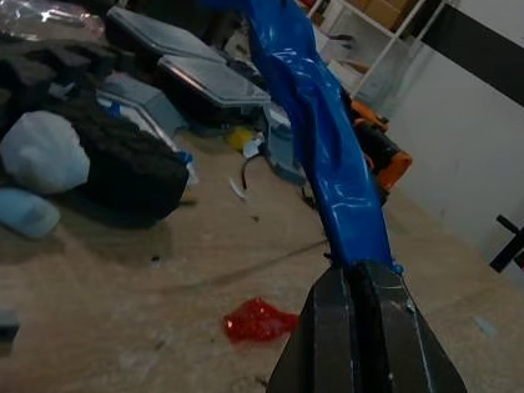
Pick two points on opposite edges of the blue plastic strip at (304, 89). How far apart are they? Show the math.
True size: about 1.6 cm
Edge pixels: (276, 101), (334, 77)
Size in the image = sqrt((334 - 276)^2 + (101 - 77)^2) = 63 px
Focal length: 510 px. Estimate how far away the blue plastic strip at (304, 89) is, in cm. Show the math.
Depth = focal length * true size / size in the image = 510 * 1.6 / 63 = 13.0 cm
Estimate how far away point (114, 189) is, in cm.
30.9
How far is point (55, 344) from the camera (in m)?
0.217
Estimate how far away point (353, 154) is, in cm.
12.8
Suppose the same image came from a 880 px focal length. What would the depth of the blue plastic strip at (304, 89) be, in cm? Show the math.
Depth = focal length * true size / size in the image = 880 * 1.6 / 63 = 22.3 cm
